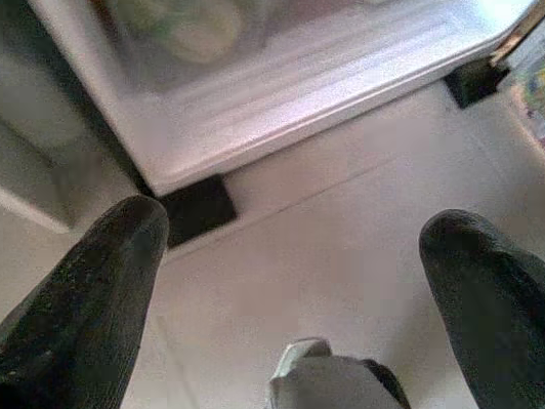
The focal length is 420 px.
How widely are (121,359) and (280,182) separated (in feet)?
1.892

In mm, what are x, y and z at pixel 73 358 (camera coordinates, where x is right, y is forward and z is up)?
(-28, 58, -22)

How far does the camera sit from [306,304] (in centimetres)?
60.2

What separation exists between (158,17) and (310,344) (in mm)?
419

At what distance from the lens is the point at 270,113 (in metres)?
0.593

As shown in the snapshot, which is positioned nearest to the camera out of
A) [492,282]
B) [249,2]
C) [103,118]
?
[492,282]

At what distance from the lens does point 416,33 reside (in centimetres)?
64.2

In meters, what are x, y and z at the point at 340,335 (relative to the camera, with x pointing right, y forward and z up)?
(0.096, 0.591, -0.186)

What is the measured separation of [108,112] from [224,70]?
0.255 m

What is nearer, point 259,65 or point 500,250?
point 500,250

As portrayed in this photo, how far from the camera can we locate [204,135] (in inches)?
22.77

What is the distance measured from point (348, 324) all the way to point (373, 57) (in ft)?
1.301

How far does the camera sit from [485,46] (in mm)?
666

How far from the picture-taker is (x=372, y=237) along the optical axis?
0.635 meters

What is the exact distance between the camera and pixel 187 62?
57.5cm

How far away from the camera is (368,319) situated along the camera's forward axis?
0.600 meters

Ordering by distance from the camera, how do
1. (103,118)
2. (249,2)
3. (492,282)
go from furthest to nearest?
1. (249,2)
2. (103,118)
3. (492,282)

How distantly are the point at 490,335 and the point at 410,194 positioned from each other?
0.609 m

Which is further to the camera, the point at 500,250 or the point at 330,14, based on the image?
the point at 330,14

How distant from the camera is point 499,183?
66.7cm

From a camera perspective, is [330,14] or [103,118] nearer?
[103,118]

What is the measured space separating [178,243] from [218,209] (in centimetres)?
7.6

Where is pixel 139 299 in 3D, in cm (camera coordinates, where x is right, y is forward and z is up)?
(-2.8, 8.7, -2.0)
